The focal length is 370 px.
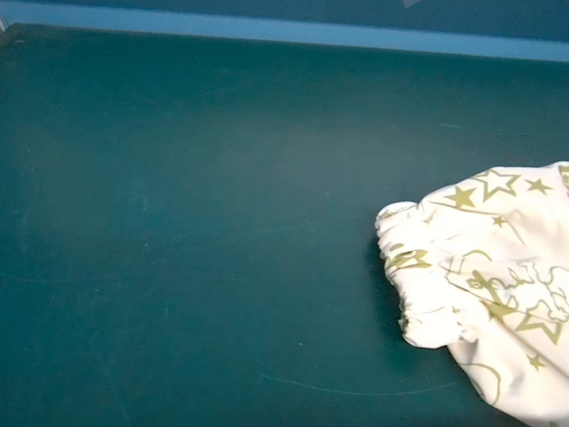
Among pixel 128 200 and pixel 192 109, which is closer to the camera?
pixel 128 200

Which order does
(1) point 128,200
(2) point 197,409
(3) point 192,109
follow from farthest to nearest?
(3) point 192,109
(1) point 128,200
(2) point 197,409

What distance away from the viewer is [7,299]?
0.174 m

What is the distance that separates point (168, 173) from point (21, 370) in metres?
0.133

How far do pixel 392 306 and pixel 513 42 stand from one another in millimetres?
331

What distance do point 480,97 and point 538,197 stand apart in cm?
16.4

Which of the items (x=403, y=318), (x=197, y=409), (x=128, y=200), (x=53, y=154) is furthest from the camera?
(x=53, y=154)

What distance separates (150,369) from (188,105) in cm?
20.4

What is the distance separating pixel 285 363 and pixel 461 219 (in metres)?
0.122

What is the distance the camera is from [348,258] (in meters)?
0.204

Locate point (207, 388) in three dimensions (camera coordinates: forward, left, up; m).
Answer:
(0.149, 0.033, -0.070)

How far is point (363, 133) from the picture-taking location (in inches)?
11.45

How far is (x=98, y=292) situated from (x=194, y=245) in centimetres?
5.3

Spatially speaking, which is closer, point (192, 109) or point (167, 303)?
point (167, 303)

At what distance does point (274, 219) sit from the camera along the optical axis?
22.1 cm

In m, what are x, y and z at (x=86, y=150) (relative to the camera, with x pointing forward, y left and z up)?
(0.258, 0.133, 0.036)

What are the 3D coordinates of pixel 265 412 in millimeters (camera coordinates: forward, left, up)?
(143, 8, -77)

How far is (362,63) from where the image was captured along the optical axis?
1.218ft

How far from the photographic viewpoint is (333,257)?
0.204 meters

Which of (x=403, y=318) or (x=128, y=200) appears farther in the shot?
(x=128, y=200)

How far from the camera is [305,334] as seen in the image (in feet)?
0.558

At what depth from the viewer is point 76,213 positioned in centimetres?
21.7

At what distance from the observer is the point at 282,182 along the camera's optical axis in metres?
0.245
